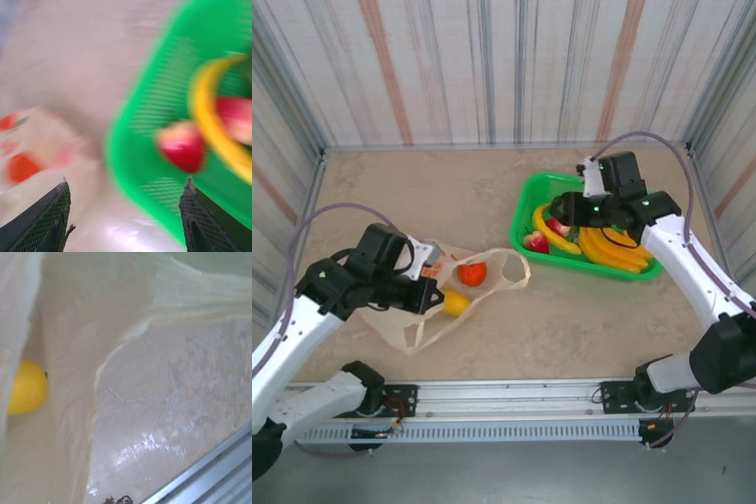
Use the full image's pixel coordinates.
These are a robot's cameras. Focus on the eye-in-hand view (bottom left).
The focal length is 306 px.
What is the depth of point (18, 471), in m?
0.276
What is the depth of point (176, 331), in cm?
35.1
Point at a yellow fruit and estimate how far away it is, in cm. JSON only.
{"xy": [28, 386], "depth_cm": 23.7}
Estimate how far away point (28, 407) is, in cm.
24.7
